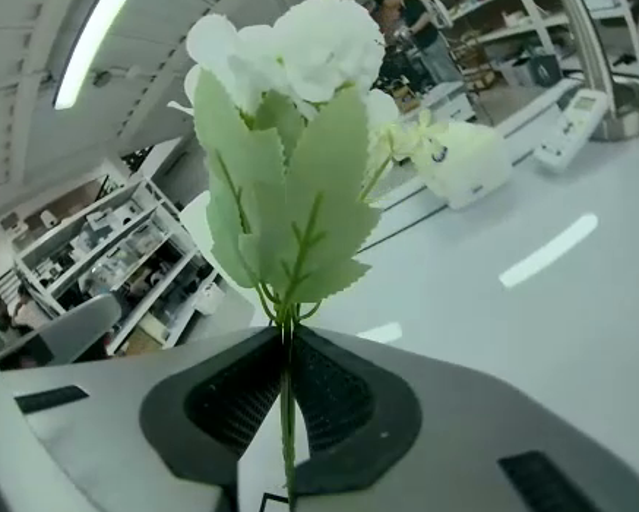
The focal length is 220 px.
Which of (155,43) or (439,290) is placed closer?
(439,290)

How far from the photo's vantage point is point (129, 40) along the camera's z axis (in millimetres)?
1045

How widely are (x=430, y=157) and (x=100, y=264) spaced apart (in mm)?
2668

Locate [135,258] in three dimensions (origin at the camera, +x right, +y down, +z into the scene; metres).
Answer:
(-1.926, 0.090, 1.876)

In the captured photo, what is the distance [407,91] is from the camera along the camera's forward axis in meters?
1.863

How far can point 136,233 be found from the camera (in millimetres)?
1967

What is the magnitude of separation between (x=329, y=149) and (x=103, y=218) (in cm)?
286.6

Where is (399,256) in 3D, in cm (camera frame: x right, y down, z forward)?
(10.0, 0.2, 27.3)

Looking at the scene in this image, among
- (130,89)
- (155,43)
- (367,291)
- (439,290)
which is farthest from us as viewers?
(130,89)

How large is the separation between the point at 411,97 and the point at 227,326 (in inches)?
116.83

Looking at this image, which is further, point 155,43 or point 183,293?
point 183,293

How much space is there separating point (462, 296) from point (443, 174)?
142mm

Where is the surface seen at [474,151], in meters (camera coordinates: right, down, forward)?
(0.186, -0.114, 0.218)

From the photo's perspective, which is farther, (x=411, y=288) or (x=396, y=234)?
(x=396, y=234)

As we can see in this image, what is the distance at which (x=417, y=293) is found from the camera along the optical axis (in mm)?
224

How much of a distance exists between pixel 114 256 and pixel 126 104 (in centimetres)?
223.6

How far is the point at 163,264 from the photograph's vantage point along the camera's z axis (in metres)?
3.233

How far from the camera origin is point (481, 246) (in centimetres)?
20.7

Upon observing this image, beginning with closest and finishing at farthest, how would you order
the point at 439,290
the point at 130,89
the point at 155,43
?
the point at 439,290, the point at 155,43, the point at 130,89

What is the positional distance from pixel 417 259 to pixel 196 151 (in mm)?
5442

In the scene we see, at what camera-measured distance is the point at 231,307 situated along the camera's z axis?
2204mm

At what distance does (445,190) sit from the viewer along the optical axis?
0.814 ft

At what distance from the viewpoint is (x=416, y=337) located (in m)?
0.195
